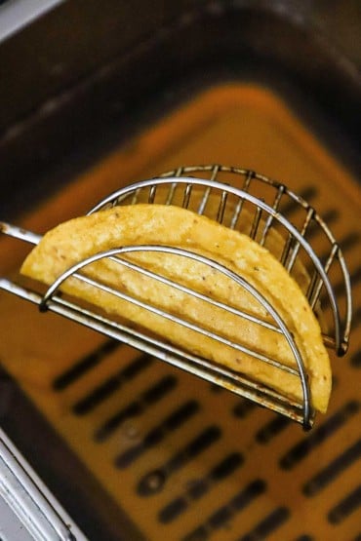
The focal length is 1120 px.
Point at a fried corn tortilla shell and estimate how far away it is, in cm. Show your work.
Location: (191, 277)
Edges: (57, 227), (329, 362)
Apparent size = √((329 − 57)² + (362 − 227)²) = 304 px
Physical size ≈ 12.7 cm
Distance = focal length × physical size ÷ apparent size = 1120 × 12.7 ÷ 304 = 46.8 cm
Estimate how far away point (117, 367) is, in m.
0.549
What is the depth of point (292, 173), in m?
0.597
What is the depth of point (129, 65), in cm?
58.9
